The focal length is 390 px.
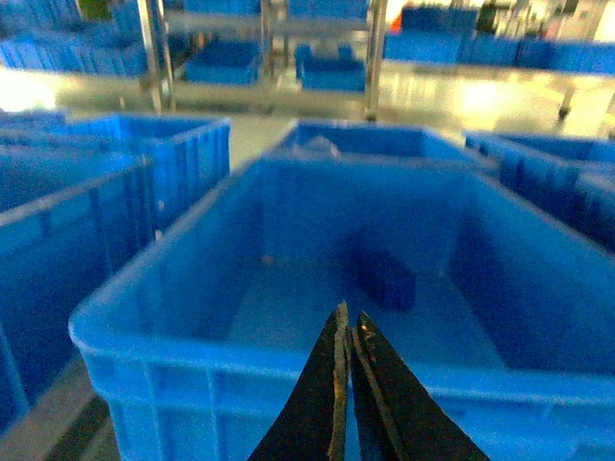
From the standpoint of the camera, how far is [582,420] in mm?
163

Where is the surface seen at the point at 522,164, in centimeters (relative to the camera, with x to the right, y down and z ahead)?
(36.8, -13.2, 68.8)

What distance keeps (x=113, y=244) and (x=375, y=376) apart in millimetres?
434

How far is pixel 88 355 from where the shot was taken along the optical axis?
165 mm

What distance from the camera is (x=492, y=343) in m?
0.43

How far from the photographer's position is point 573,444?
0.15 meters

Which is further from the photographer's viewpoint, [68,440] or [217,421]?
[68,440]

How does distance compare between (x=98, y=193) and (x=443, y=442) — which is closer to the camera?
(x=443, y=442)

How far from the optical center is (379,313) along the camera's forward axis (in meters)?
0.49

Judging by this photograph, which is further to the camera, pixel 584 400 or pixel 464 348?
pixel 464 348

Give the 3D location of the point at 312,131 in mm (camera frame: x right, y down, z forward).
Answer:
(-10, -278, 1001)

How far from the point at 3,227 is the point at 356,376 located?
0.32 m

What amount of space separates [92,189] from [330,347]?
39.1cm

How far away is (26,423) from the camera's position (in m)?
0.29

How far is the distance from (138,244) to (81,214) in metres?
0.12

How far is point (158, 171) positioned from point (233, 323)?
33.7 centimetres

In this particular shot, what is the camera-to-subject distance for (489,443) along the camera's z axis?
15.2 cm

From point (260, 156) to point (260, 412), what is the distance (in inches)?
17.62

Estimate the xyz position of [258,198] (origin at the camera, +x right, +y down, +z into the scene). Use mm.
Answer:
(-82, -57, 546)

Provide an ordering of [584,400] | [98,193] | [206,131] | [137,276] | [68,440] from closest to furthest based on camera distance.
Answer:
[584,400] → [137,276] → [68,440] → [98,193] → [206,131]

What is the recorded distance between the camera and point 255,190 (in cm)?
52.3

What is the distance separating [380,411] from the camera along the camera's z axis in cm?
6.9

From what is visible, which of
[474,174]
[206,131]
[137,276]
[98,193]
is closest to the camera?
[137,276]
